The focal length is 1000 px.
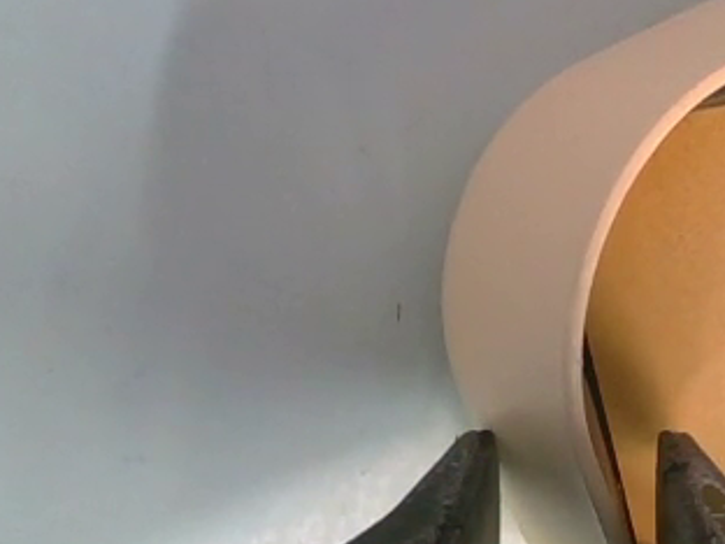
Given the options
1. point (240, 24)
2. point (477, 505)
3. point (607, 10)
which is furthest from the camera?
point (607, 10)

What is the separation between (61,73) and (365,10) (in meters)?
0.040

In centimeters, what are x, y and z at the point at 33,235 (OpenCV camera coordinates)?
(-3.9, -0.4, 13.4)

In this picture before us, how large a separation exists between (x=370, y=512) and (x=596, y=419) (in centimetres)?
4.3

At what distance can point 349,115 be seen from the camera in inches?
5.75

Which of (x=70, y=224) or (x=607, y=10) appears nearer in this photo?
(x=70, y=224)

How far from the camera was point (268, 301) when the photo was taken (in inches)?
5.76

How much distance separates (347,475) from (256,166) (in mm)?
48

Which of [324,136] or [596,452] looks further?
[324,136]

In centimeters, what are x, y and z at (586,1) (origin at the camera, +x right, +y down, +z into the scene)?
(3.6, -4.3, 15.8)

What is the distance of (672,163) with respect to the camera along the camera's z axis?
0.130 meters

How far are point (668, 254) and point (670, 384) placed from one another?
1.9 cm

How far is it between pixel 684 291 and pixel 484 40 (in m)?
0.049

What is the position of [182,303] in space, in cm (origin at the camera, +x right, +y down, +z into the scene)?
(-2.3, 0.4, 14.2)

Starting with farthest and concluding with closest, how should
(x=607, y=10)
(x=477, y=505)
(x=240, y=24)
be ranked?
(x=607, y=10), (x=240, y=24), (x=477, y=505)

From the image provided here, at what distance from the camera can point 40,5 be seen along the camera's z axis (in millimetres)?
130

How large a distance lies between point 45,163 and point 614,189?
69 mm

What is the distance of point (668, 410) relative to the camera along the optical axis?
0.454ft

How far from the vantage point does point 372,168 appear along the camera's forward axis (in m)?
0.149

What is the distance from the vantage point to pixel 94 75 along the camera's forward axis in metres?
0.133

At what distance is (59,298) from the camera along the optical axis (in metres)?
0.136

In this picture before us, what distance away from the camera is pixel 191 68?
0.137 meters

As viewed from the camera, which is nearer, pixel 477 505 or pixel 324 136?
pixel 477 505
